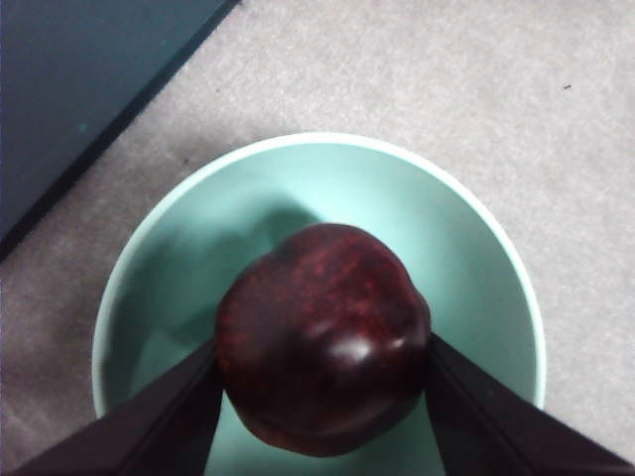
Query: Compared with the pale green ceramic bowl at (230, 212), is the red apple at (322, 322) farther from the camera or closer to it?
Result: closer
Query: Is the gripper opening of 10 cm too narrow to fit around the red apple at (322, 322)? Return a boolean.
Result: false
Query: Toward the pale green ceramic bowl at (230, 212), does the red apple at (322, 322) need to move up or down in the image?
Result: up
